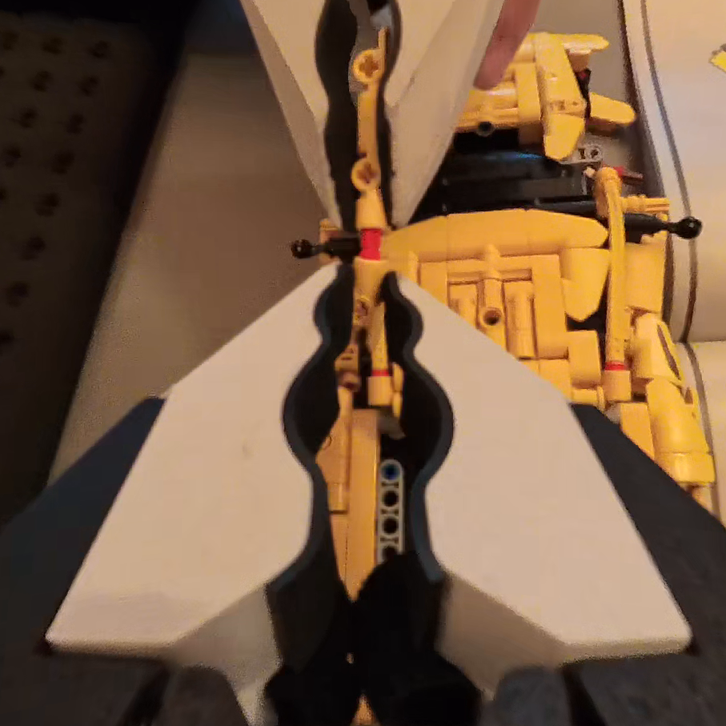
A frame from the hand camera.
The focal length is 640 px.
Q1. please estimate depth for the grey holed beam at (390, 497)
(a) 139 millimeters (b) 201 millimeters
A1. b

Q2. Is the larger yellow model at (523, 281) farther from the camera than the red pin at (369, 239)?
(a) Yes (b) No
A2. a

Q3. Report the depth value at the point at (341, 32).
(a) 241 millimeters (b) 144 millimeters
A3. b

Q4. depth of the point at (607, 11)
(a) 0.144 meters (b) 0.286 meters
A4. b

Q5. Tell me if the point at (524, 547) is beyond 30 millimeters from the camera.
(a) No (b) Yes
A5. b

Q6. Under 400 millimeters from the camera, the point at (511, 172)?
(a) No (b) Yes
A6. b

